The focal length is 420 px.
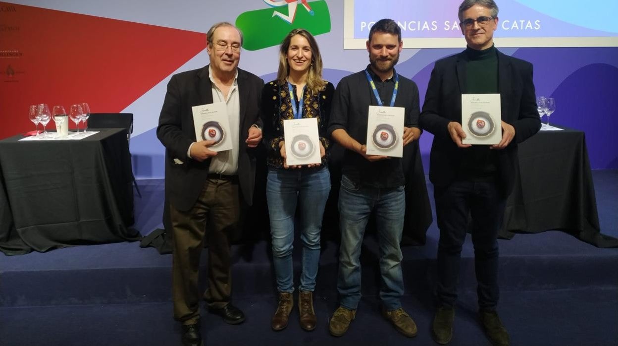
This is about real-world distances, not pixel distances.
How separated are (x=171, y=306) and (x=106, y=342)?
0.43 metres

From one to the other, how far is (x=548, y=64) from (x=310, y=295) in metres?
3.80

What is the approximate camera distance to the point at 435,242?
2904 mm

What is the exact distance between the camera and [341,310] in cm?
230

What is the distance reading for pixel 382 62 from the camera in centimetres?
184

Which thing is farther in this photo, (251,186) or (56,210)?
(56,210)

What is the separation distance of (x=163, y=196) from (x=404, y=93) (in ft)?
9.24

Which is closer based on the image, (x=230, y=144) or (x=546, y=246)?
(x=230, y=144)

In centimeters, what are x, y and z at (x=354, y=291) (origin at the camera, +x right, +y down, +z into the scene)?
(25, 64, 226)

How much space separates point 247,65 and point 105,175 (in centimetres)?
204

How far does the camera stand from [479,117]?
1.83 metres

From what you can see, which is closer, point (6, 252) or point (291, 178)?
point (291, 178)

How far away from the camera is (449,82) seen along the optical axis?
1.93 meters

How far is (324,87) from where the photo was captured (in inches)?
78.4

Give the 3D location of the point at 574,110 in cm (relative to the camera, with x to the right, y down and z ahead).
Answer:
(294, -69, 461)

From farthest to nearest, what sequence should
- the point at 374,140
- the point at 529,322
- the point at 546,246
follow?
the point at 546,246 → the point at 529,322 → the point at 374,140

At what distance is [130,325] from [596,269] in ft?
9.61

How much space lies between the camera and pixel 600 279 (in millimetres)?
2740

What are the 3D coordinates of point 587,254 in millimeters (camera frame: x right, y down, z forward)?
(1814, 531, 2713)

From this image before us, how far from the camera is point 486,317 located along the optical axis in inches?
88.4

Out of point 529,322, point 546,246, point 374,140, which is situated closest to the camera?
point 374,140

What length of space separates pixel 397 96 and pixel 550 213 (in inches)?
73.9

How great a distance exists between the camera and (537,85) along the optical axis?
451cm
